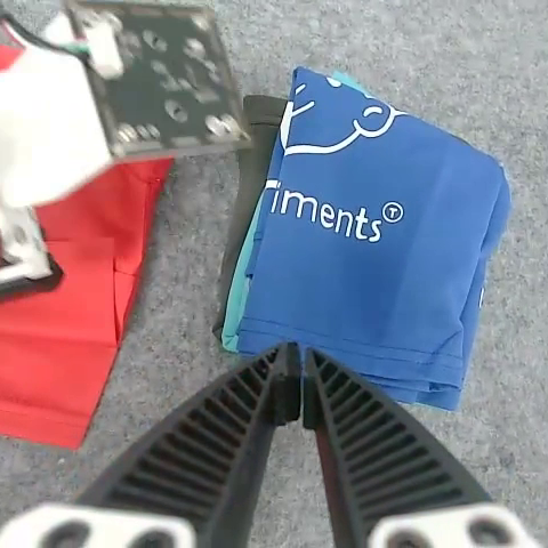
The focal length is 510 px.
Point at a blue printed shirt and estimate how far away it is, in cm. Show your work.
Pixel: (375, 250)
Endpoints: (259, 205), (485, 271)
Span in the image = √((485 − 259)² + (271 − 205)²) = 235 px
True span ≈ 13.9 cm
Distance = focal length × true span ÷ span in the image = 510 × 13.9 ÷ 235 = 30.2 cm
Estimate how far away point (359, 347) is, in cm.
28.9
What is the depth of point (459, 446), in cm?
35.5
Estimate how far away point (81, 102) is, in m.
0.126
